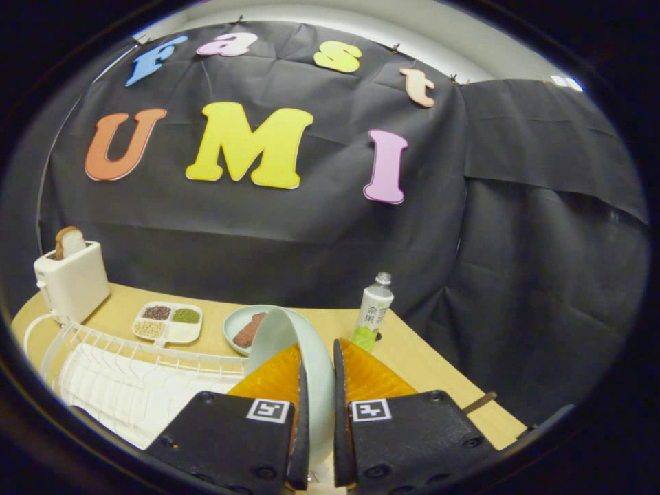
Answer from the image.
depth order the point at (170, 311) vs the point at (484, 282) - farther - The point at (484, 282).
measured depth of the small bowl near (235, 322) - 46 cm.
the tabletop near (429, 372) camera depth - 39 cm.
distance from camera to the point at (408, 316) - 88 cm.
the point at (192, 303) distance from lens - 51 cm.
